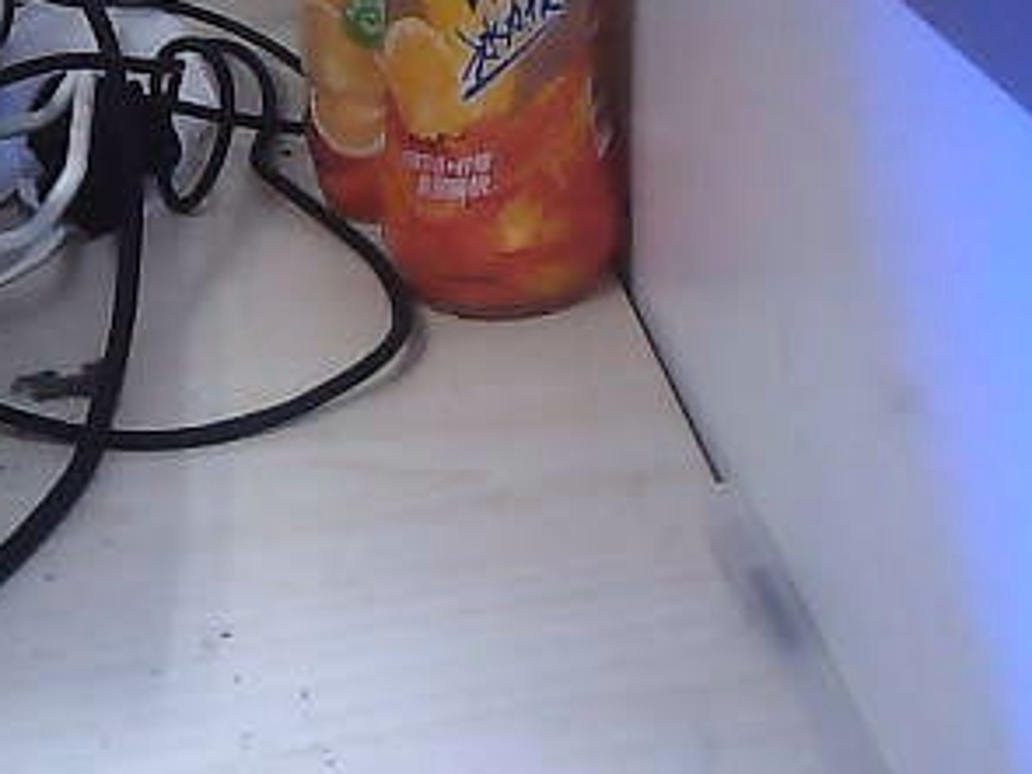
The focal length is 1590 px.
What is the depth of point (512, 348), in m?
0.428
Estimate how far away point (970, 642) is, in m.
0.243
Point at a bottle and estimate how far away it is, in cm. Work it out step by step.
Pixel: (502, 190)
Edge pixels: (386, 42), (593, 39)
Apparent size = √((593 - 386)² + (42 - 39)²) = 207 px
Physical size ≈ 5.2 cm
Distance from the camera = focal length × physical size / apparent size = 1590 × 5.2 / 207 = 39.9 cm
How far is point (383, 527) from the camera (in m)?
0.370
